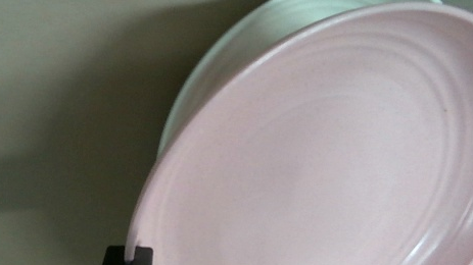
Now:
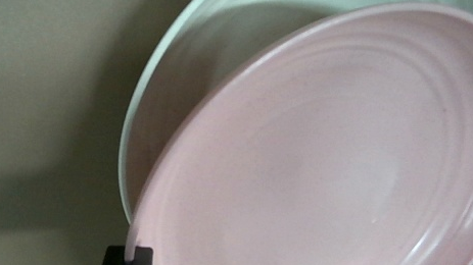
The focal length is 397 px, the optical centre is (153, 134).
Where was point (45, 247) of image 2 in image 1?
[86, 237]
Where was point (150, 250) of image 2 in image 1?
on the gripper
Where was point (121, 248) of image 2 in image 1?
on the gripper
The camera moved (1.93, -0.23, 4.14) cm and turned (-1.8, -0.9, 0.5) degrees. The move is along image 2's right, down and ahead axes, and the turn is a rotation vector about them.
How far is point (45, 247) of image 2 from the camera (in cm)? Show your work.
In image 1: (86, 237)
Lens distortion: small
With the camera's turn undone = (86, 237) rotated by (1.8, 0.9, -0.5) degrees = (94, 224)
Disparity in x = 94 - 45 = 49 px
Pixels from centre = 94 - 153 = -59 px
Depth = (focal length * move right - pixels from centre * move ahead) / disparity = (397 * 1.93 - (-59) * 4.14) / 49 = (766.21 - (-244.26)) / 49 = 1010.47 / 49 = 20.6 cm
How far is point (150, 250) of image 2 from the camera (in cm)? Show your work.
In image 1: it moves with the camera, so can't triangulate
Depth by eye ≈ 15.6 cm
